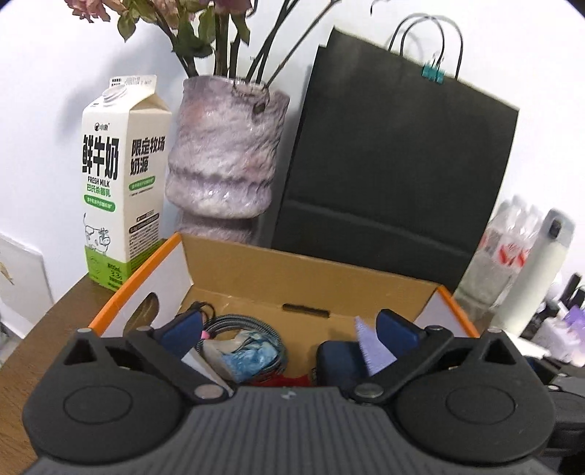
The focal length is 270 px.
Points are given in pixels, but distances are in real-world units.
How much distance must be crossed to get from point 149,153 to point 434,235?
0.33 meters

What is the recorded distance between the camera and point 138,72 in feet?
1.07

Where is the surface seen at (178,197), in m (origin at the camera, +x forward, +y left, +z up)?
(0.275, 0.120, 0.050)

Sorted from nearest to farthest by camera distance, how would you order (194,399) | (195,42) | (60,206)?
1. (194,399)
2. (195,42)
3. (60,206)

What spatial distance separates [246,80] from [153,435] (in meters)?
0.28

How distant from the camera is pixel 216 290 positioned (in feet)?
1.04

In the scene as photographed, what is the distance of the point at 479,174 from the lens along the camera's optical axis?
259mm

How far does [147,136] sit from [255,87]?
0.375ft

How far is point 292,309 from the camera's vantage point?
0.32 metres

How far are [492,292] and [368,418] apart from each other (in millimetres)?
399

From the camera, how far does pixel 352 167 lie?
10.92 inches

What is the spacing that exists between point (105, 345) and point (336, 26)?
1.398 feet

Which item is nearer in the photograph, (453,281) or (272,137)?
(272,137)

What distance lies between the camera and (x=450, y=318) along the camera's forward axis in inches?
10.52

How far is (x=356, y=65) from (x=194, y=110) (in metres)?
0.17

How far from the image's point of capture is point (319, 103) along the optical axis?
25.1 cm

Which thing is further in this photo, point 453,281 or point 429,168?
point 453,281

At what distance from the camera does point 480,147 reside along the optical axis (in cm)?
24.9

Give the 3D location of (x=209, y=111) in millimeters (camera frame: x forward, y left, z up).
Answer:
(239, 79, 131)

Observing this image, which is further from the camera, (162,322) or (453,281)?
(453,281)

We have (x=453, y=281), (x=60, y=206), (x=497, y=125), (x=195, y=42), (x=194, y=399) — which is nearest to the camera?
(x=194, y=399)

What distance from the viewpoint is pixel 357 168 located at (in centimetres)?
27.7

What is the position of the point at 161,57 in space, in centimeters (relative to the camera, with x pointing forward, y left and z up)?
(31.8, 20.0, 29.1)
